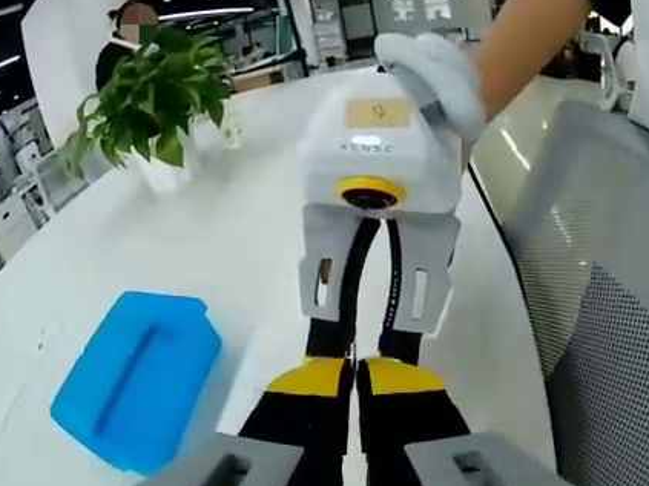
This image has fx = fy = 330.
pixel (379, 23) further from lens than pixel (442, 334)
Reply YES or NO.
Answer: YES
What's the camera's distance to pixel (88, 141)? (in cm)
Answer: 48.5 cm
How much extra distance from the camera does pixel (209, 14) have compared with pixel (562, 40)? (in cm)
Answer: 395.9 cm
